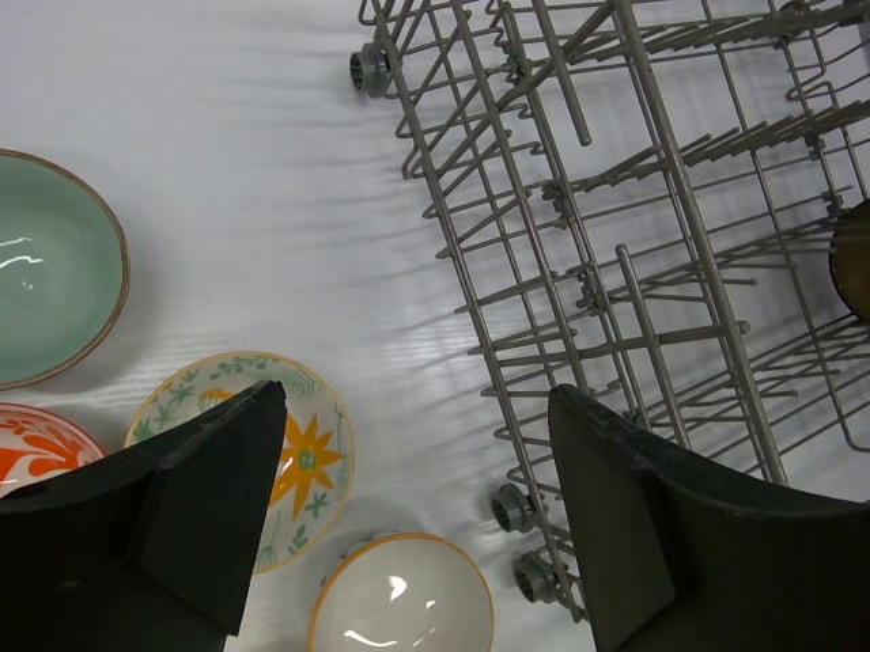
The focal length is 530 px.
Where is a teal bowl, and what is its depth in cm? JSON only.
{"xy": [64, 261], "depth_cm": 30.0}
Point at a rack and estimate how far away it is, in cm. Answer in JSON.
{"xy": [615, 213], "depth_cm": 43.6}
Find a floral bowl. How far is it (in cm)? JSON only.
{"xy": [316, 469], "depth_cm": 33.1}
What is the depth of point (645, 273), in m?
0.440
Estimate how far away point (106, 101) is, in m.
0.338
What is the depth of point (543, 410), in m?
0.388
